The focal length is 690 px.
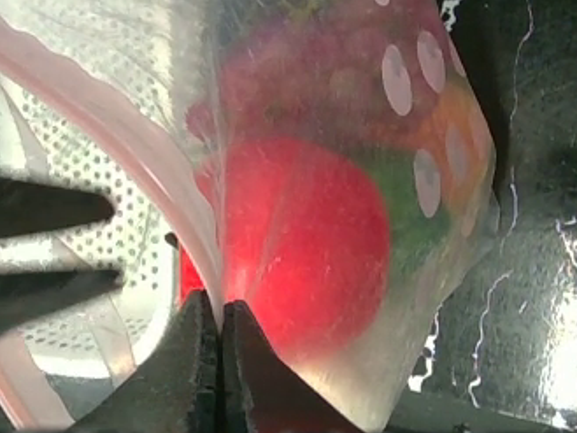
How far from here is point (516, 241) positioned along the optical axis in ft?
1.357

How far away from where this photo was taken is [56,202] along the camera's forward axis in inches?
5.69

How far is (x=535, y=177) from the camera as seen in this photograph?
0.406 m

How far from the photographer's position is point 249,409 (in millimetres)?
84

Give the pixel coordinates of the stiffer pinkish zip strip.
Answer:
[13, 72]

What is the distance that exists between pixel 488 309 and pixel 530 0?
0.590 ft

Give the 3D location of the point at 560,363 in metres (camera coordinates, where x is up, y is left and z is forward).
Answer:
(-0.085, -0.157, 0.411)

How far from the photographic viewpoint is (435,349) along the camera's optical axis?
440 mm

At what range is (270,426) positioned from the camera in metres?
0.078

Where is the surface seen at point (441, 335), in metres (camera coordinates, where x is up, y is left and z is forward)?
(-0.074, -0.094, 0.438)

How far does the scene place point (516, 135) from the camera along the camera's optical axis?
40.7 cm

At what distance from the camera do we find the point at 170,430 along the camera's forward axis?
76 millimetres
